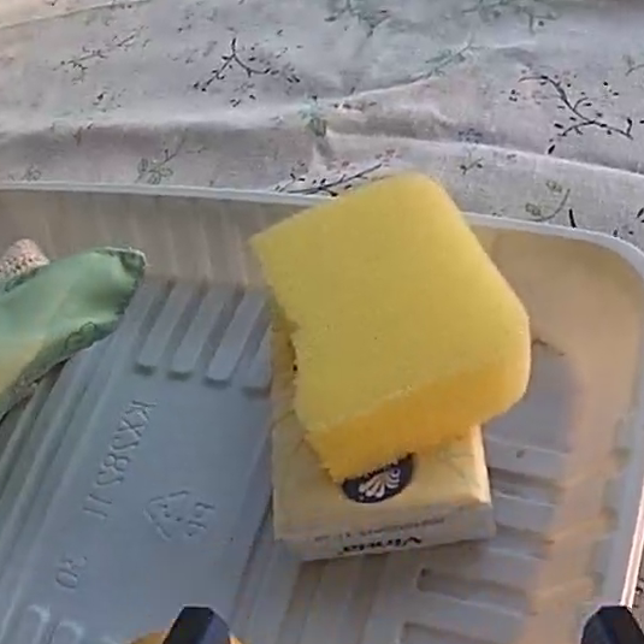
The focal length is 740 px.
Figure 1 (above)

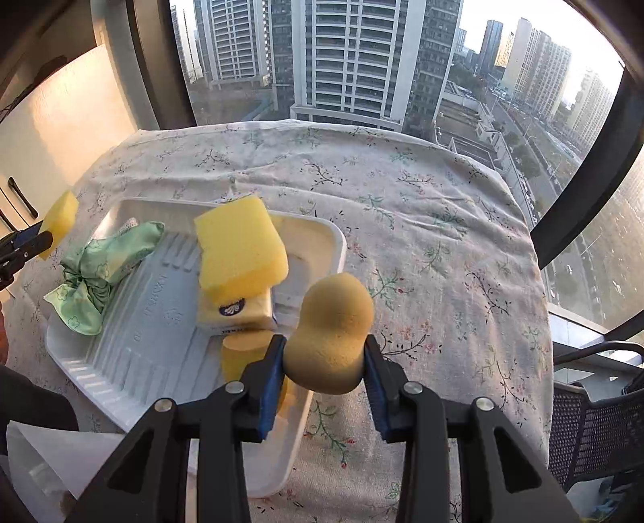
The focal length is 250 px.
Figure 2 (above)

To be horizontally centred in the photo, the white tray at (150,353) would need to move right.
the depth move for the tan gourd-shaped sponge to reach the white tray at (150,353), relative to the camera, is farther
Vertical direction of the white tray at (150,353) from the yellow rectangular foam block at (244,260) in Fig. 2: down
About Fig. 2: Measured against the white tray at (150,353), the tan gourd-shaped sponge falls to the right in the image.
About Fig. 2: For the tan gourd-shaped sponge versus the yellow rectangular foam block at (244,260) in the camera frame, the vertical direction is down.
